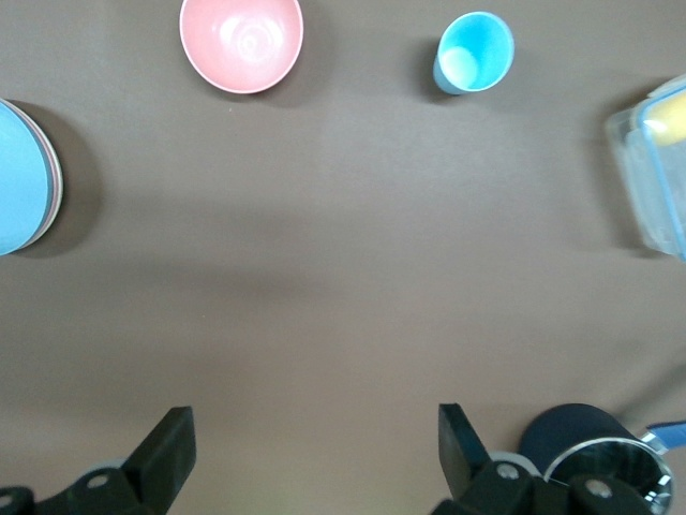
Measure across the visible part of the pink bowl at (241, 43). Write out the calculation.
Actual span ≈ 13.1 cm
Opposite edges: (183, 46), (300, 46)
Span in pixels = 300 - 183 = 117 px
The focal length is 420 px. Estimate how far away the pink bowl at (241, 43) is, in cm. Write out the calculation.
Distance from the camera = focal length × actual span / span in pixels = 420 × 13.1 / 117 = 47.0 cm
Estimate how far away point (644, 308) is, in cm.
57.0
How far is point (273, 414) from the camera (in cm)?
60.7
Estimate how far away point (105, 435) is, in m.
0.616
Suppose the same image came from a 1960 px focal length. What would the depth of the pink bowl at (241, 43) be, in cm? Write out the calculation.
Distance from the camera = focal length × actual span / span in pixels = 1960 × 13.1 / 117 = 219.5 cm
